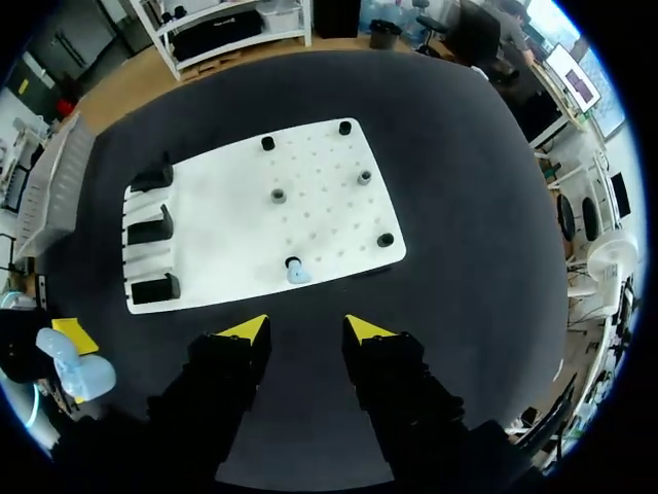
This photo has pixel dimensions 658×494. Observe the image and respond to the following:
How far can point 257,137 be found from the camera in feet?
0.68

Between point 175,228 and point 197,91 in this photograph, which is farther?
point 197,91

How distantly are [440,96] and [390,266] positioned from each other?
273 millimetres

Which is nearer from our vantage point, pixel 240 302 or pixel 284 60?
pixel 240 302

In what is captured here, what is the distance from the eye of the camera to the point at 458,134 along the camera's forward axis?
0.22 m

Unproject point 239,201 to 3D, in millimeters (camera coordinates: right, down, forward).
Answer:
(-71, -36, 192)

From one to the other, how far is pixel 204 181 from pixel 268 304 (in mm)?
137

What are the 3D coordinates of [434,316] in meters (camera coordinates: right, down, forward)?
(0.113, 0.072, 0.176)

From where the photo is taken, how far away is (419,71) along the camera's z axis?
9.66 inches

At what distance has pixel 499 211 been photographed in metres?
0.20

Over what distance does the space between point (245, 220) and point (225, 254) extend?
0.04 metres

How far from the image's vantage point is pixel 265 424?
0.506 ft

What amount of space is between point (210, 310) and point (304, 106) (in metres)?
0.24

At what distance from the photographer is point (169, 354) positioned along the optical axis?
0.17 meters

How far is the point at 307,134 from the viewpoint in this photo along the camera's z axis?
207mm

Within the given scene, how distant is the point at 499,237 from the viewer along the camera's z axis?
0.19 metres

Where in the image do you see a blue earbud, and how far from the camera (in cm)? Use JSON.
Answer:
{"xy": [297, 272], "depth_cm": 16.8}
